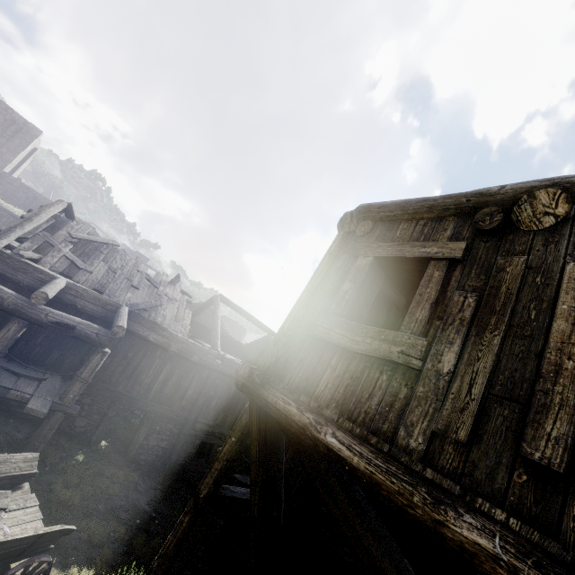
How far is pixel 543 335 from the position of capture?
2135mm

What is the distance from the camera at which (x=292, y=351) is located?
356cm

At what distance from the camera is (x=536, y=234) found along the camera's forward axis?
8.50ft

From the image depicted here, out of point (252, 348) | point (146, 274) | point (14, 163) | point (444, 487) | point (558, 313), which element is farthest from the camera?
point (14, 163)

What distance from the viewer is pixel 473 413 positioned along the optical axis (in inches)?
80.7

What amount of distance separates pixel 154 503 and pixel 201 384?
4.49 metres

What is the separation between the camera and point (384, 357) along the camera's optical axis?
2.71 metres

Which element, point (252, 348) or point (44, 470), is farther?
point (252, 348)

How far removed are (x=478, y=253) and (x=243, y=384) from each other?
2963mm

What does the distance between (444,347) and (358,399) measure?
2.92 feet

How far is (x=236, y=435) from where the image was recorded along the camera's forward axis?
620cm

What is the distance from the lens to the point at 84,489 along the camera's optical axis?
8.75 m

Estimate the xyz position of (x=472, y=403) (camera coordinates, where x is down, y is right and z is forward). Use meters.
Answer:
(0.85, 1.35, 2.10)

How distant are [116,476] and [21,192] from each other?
122ft

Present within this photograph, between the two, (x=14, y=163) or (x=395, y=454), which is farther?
(x=14, y=163)

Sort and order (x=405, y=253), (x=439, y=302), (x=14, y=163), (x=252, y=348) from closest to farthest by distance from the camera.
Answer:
(x=439, y=302) < (x=405, y=253) < (x=252, y=348) < (x=14, y=163)

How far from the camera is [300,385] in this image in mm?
3180

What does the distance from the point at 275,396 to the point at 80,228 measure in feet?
49.6

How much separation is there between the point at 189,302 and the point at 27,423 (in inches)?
320

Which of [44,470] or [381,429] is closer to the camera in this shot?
[381,429]

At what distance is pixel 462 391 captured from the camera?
7.20 ft

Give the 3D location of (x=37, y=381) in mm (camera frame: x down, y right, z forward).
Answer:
(2934, -7819, 8984)

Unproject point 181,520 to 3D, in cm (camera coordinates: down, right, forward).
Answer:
(473, -214, 583)
